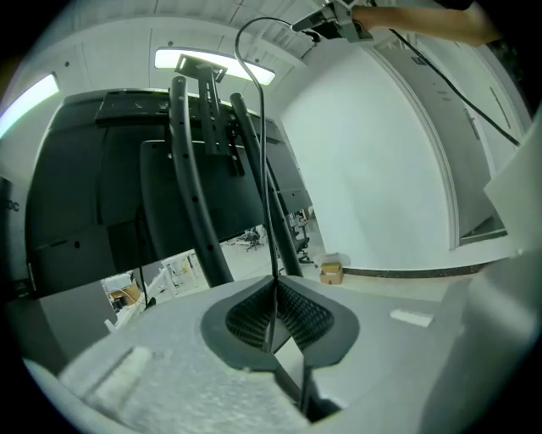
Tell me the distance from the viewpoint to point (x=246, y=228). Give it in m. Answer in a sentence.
The depth of point (x=246, y=228) is 0.364 m.

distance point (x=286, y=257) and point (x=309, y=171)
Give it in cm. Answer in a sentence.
Point (x=286, y=257) and point (x=309, y=171) sit about 141.7 cm from each other.

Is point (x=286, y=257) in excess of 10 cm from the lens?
yes

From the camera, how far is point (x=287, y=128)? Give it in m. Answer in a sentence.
Point (x=287, y=128) is at a depth of 1.598 m.

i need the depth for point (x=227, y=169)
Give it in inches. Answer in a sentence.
Point (x=227, y=169) sits 14.7 in from the camera.

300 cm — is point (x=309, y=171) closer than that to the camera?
yes

